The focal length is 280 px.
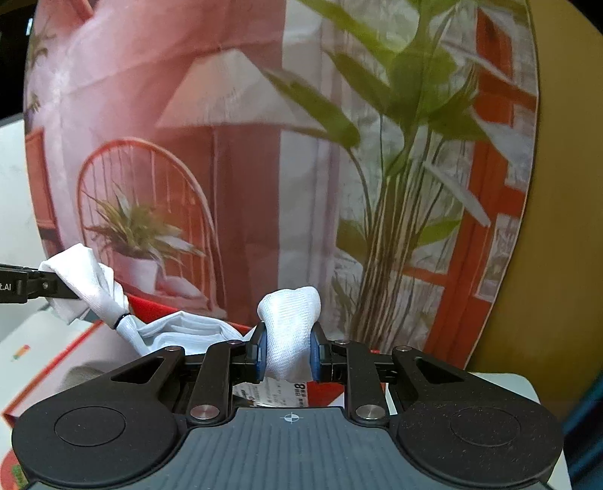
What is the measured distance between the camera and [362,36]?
309 millimetres

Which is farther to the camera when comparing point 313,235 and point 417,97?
point 313,235

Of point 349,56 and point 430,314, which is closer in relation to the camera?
point 349,56

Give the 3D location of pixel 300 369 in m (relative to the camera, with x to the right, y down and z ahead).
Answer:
(0.004, 0.046, 0.118)

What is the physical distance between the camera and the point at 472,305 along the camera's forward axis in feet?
1.429

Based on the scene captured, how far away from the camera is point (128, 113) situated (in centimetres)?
43.9

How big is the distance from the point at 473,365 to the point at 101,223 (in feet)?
2.969

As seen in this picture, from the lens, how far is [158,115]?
1.415ft

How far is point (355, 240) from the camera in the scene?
0.456 metres

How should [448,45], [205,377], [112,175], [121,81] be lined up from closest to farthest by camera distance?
[205,377]
[448,45]
[121,81]
[112,175]

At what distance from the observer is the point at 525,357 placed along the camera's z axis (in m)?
0.402

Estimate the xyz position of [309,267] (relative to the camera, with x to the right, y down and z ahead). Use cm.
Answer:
(3.2, 0.9, 50.0)

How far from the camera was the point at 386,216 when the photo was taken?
1.390 ft

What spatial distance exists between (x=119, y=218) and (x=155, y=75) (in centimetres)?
32.3

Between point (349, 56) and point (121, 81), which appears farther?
point (121, 81)

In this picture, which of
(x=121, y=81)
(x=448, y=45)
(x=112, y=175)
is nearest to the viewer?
(x=448, y=45)

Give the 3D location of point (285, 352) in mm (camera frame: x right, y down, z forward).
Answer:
(-2, 38, 117)

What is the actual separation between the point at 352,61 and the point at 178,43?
309 mm

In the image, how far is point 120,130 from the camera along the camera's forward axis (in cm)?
45.8

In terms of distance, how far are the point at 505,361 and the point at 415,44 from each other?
23.58 inches

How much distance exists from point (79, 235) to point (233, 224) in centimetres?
49.4

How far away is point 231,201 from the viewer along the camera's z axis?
47.9 centimetres

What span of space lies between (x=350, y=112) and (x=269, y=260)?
28.7 centimetres
